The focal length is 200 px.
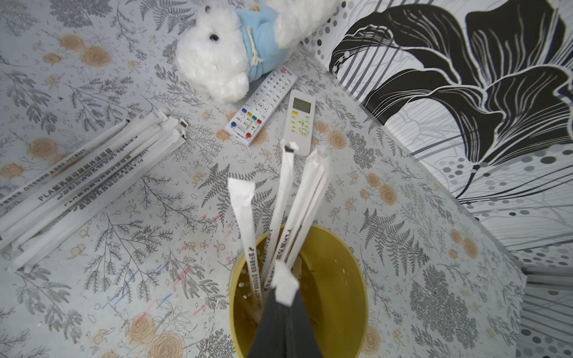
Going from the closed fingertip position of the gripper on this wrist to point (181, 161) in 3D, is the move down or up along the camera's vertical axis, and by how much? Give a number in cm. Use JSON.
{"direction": "up", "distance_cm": 7.6}

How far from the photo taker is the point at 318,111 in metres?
0.422

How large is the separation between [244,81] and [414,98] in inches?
13.66

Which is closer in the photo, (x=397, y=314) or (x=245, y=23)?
(x=245, y=23)

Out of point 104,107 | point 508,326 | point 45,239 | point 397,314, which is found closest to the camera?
point 45,239

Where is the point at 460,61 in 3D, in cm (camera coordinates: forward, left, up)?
(33.7, -29.7, 18.6)

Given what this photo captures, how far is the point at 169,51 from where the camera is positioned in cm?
36.8

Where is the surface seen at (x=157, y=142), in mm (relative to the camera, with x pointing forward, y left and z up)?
(305, 193, 52)

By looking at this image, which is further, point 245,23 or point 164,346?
point 245,23

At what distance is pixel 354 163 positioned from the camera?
0.407m

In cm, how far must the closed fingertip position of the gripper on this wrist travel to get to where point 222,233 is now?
22.6

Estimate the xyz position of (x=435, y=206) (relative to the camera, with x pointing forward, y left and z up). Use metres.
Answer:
(0.433, -0.328, -0.055)

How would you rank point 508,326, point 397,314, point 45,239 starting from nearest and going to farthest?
1. point 45,239
2. point 397,314
3. point 508,326

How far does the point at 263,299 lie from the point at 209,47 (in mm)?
307

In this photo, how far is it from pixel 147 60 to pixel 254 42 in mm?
196

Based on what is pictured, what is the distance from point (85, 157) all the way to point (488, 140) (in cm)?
66.5

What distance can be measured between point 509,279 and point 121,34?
89.1cm

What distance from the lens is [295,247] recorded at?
0.544 feet

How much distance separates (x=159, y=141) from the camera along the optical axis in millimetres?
306

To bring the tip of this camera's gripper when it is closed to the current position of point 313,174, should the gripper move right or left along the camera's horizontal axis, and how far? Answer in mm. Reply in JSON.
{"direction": "right", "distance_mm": 19}

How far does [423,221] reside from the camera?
41.1 cm

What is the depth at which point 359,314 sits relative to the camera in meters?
0.173

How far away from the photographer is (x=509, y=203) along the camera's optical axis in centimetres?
41.8

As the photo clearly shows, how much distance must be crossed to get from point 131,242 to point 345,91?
0.508 m

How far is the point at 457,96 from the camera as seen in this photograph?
1.207 feet

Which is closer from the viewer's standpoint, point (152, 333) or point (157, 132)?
point (152, 333)

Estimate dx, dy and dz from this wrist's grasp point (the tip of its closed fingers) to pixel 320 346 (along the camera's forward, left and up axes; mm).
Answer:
(98, -35, -100)
